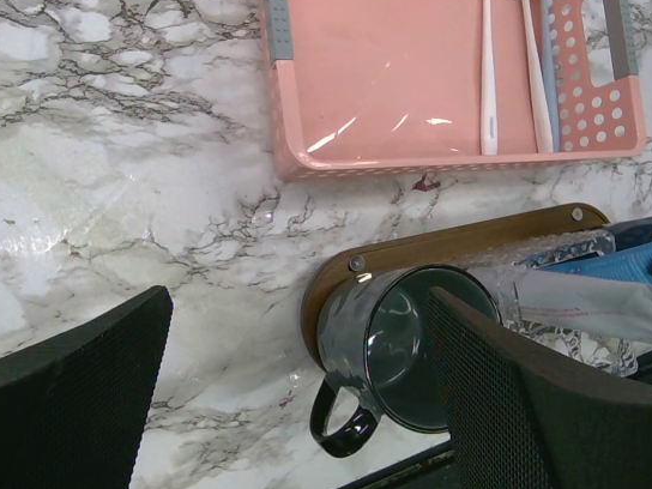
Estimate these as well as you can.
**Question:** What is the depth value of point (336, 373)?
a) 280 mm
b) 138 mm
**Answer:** a) 280 mm

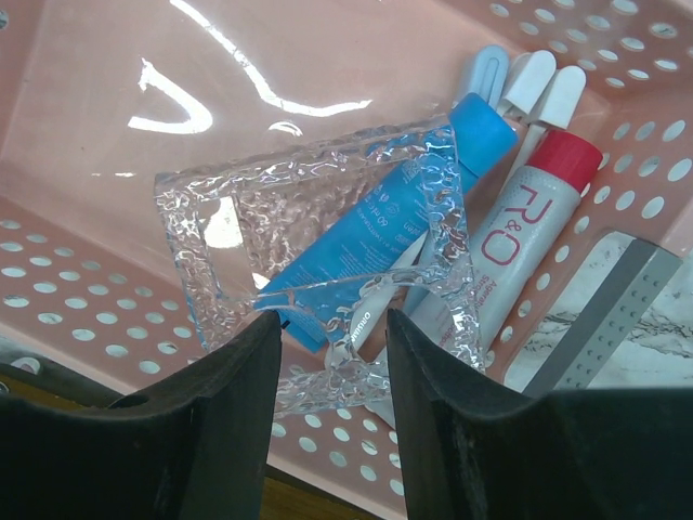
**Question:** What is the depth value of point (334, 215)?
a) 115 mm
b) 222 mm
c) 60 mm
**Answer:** b) 222 mm

